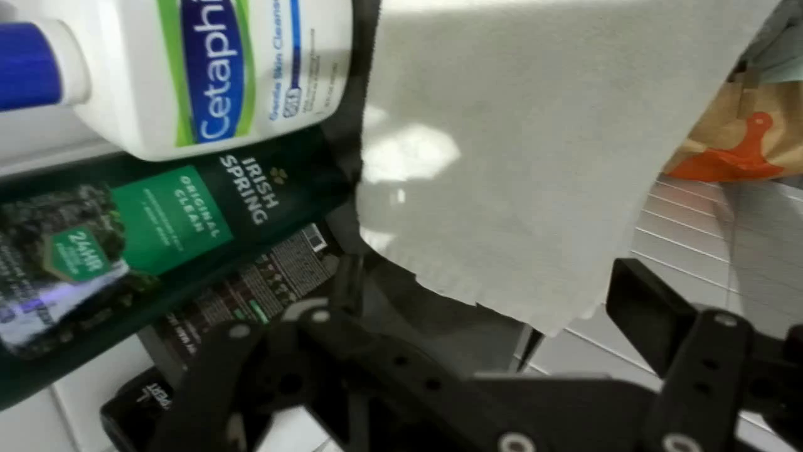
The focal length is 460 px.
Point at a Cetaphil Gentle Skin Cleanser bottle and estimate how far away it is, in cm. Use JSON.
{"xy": [213, 69], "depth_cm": 21.1}
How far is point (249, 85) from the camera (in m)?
0.231
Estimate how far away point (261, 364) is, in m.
0.105
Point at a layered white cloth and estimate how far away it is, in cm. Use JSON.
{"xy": [532, 157], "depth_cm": 23.3}
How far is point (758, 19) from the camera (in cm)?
16.8
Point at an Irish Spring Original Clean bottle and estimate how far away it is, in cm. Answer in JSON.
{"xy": [207, 208], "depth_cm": 24.2}
